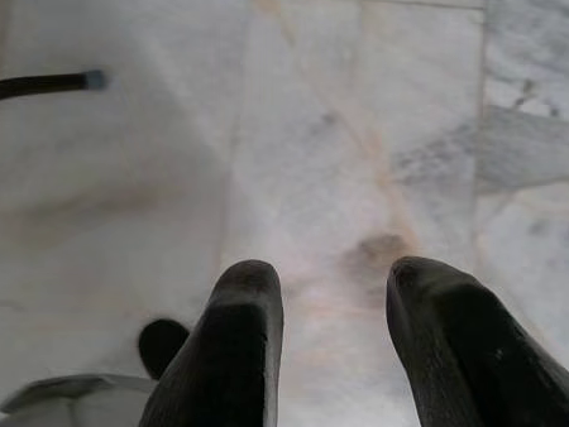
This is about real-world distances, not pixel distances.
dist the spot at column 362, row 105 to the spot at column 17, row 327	54.7 cm
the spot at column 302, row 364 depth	64.8 cm
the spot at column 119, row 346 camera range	64.9 cm
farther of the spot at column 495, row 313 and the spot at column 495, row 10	the spot at column 495, row 10
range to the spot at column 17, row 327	65.3 cm
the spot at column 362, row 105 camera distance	70.5 cm
